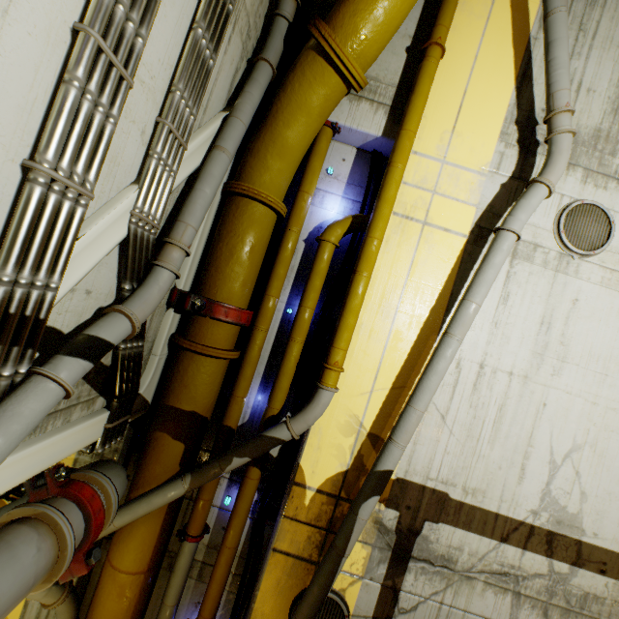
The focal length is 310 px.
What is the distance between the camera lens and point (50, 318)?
7.57ft

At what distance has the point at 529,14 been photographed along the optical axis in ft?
15.0

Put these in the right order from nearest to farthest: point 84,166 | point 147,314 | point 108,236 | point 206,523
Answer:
point 84,166 < point 108,236 < point 147,314 < point 206,523

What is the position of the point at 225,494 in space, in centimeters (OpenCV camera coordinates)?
(-128, 283, 473)

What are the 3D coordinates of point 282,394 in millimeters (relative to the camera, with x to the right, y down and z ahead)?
(-378, 1202, 4395)

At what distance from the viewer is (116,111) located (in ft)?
6.96

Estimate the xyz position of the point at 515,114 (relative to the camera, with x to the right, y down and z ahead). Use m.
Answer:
(2.99, -2.84, 4.50)

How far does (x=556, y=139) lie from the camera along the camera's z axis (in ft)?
12.8

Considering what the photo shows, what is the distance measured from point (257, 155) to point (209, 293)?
77.6 inches

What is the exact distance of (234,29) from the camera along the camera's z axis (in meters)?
3.55

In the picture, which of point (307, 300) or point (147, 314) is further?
point (307, 300)

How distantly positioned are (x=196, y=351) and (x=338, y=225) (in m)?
2.60

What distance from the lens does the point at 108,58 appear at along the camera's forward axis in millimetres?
1927

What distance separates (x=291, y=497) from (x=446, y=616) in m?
2.66

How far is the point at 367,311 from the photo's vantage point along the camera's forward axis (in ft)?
14.4

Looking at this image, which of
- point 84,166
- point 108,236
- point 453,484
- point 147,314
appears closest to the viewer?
point 84,166

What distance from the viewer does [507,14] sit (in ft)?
15.0

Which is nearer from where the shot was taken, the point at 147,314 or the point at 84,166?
the point at 84,166

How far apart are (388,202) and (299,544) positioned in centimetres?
478

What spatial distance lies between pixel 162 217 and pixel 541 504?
605 cm

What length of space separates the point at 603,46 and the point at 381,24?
366 centimetres

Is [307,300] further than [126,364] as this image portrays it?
Yes

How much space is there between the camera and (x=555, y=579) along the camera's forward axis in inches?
168
